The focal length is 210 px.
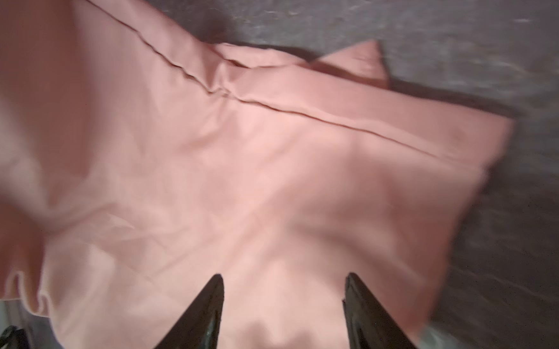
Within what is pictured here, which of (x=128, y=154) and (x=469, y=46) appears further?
(x=128, y=154)

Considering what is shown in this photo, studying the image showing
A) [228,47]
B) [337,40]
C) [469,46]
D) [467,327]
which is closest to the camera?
[467,327]

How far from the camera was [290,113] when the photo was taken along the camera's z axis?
0.15 metres

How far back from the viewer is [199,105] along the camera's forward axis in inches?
7.17

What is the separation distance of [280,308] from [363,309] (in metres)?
0.09

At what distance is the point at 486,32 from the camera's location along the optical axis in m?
0.13

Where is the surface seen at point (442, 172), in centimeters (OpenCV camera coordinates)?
(9.4, -0.1, 12.3)

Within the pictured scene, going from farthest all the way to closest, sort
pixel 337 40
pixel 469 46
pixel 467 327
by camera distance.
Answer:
1. pixel 337 40
2. pixel 469 46
3. pixel 467 327

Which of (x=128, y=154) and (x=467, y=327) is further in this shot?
(x=128, y=154)

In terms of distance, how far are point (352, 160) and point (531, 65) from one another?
11.0cm

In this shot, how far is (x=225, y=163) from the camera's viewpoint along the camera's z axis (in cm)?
17.1

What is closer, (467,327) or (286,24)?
(467,327)

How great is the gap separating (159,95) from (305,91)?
0.429ft

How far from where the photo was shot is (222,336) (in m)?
0.17

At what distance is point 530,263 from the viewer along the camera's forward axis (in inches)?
4.20

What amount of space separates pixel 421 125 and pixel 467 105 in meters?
0.03

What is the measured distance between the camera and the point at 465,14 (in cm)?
13.9

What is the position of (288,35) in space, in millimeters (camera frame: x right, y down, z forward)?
(9, -129, 206)

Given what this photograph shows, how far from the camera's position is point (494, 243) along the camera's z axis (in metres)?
0.11

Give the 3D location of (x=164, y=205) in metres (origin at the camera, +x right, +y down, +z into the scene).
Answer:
(-0.101, 0.025, 0.190)

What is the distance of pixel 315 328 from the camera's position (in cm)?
13.9

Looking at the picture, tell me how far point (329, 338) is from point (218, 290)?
8.7 cm

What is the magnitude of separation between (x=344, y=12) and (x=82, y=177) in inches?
10.77
